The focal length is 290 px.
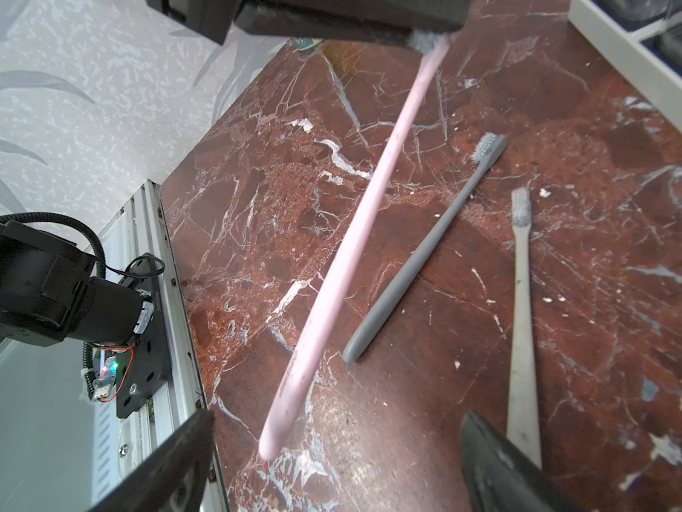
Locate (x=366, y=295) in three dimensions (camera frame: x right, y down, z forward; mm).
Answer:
(19, 28, 216)

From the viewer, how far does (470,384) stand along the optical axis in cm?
16.1

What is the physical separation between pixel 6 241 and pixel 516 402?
1.220 feet

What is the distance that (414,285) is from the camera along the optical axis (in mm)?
201

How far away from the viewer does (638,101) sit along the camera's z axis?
0.181m

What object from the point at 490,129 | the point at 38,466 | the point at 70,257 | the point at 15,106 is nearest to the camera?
the point at 490,129

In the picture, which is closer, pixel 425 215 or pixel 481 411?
pixel 481 411

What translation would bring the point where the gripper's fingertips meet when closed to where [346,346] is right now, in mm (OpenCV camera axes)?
(6, 5, 97)

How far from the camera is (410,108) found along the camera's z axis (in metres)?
0.114

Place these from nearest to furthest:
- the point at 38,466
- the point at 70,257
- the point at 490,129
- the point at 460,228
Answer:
1. the point at 460,228
2. the point at 490,129
3. the point at 70,257
4. the point at 38,466

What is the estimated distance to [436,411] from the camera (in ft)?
0.536

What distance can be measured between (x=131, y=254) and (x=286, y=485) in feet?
1.362

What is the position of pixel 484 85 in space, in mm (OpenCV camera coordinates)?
(119, -132, 244)

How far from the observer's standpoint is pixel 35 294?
9.10 inches

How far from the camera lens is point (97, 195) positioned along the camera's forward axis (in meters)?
0.525

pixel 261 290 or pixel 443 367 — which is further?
pixel 261 290

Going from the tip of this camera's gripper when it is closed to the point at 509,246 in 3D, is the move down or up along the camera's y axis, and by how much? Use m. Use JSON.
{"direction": "up", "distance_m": 0.057}

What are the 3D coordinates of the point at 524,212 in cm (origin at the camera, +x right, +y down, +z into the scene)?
(10.7, -2.4, 17.2)

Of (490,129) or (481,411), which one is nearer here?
(481,411)

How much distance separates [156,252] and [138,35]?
0.321 meters

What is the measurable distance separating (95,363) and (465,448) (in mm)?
453

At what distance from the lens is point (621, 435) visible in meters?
0.127

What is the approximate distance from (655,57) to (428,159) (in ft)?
0.433

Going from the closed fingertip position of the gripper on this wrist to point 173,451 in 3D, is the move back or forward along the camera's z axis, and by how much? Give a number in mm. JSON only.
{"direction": "back", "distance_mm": 22}

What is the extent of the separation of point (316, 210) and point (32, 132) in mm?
505

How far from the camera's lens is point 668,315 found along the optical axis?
0.445 feet

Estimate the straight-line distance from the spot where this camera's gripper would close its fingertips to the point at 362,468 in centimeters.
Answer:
9.9
